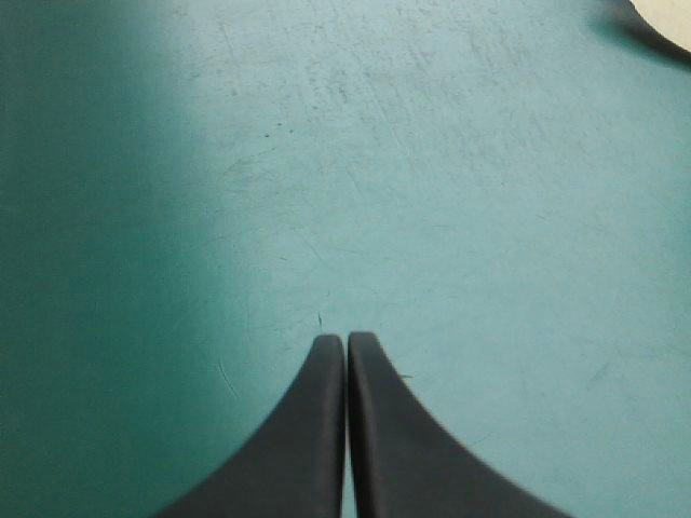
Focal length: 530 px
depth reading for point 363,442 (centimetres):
8.2
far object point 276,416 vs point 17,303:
point 17,303
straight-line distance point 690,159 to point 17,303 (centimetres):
41.1
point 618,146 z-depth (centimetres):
35.9
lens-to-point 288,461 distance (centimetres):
7.1
